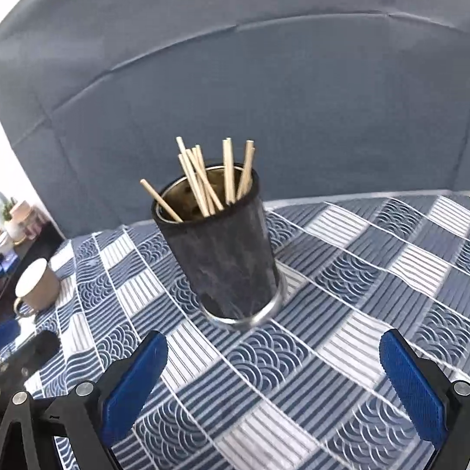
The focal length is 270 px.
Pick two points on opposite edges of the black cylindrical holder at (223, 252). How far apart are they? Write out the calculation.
Actual span: about 9.3 cm
Opposite edges: (177, 261), (269, 239)
Span in the image = sqrt((269 - 177)^2 + (261 - 239)^2) = 95 px
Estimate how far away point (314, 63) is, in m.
0.292
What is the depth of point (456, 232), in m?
0.362
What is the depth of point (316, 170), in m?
0.424
